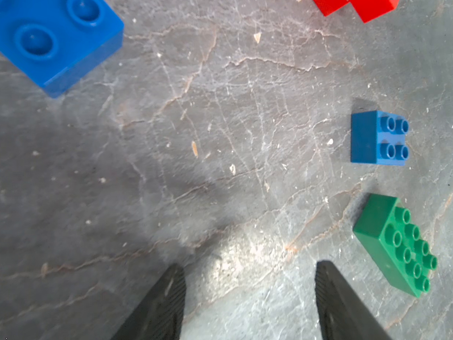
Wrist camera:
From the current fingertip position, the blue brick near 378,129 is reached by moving 0.083 m right, 0.024 m up and 0.079 m forward.
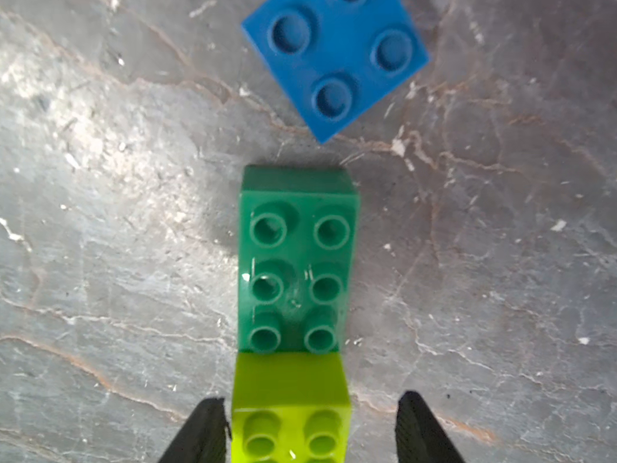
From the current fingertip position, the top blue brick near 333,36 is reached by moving 0.005 m right, 0.080 m up and 0.031 m forward.
